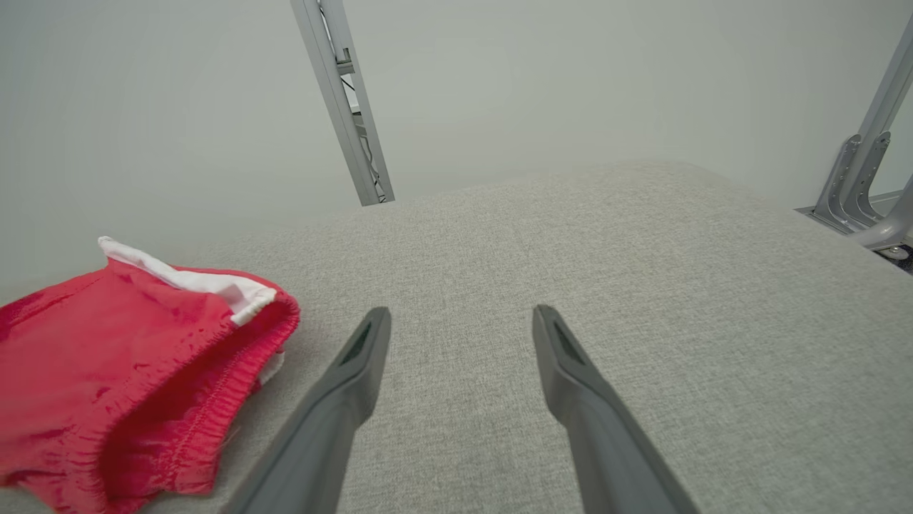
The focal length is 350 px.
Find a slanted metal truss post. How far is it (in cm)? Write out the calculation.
Position in the image: (343, 107)
Edge pixels: (325, 104), (366, 93)
Size in pixels = √((366 - 325)² + (104 - 93)²) = 42 px
True size ≈ 7.1 cm
Depth = focal length · true size / size in pixels = 350 · 7.1 / 42 = 59.2 cm
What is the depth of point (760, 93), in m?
0.626
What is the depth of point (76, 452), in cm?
12.4
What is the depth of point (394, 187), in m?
0.686
